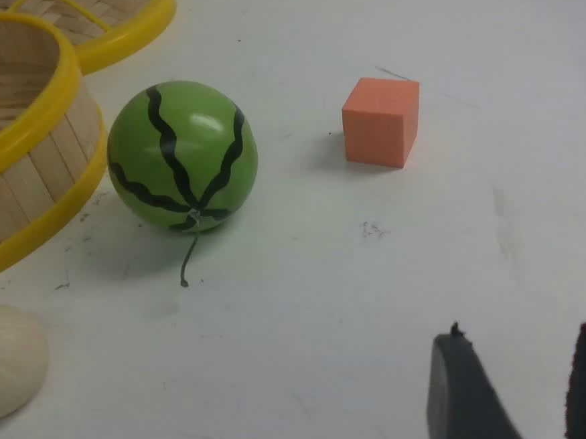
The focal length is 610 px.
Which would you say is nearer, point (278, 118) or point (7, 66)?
point (278, 118)

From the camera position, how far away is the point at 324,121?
39.2 centimetres

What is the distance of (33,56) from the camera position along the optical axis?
16.58 inches

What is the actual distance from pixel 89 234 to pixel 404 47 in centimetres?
25.5

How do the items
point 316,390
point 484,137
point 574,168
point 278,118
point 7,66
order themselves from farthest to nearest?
point 7,66 → point 278,118 → point 484,137 → point 574,168 → point 316,390

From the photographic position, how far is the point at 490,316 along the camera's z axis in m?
0.267

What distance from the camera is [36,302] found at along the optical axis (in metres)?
0.313

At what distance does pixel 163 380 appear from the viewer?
0.268 meters

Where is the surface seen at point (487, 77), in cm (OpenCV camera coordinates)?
(12.6, -9.2, 39.9)

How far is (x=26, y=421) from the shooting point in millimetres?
262

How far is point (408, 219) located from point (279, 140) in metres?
0.108

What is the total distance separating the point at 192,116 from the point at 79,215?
0.380 ft

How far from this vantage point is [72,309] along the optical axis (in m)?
0.307

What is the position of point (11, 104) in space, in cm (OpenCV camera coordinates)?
(-18.7, -7.7, 40.3)

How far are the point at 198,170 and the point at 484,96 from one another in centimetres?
19.8

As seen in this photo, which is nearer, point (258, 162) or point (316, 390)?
point (316, 390)

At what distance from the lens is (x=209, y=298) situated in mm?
299

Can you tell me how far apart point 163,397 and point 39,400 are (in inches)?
2.28

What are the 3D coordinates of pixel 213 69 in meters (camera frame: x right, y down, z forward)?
(-0.060, -0.114, 0.461)

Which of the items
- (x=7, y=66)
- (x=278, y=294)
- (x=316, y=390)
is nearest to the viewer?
(x=316, y=390)

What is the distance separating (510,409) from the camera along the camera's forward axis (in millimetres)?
235

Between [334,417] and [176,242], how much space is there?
0.447ft
